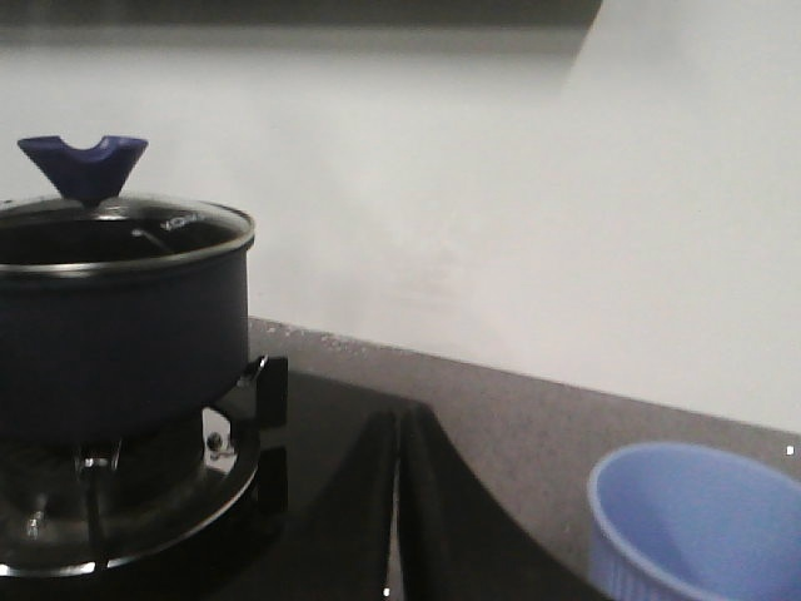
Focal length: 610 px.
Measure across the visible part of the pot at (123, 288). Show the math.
Physical span ≈ 15.5 cm
Edge pixels: (127, 138), (127, 436)
Apparent span = 436 − 138 = 298 px
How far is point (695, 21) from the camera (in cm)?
43.5
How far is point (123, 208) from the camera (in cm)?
34.4
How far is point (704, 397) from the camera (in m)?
0.50
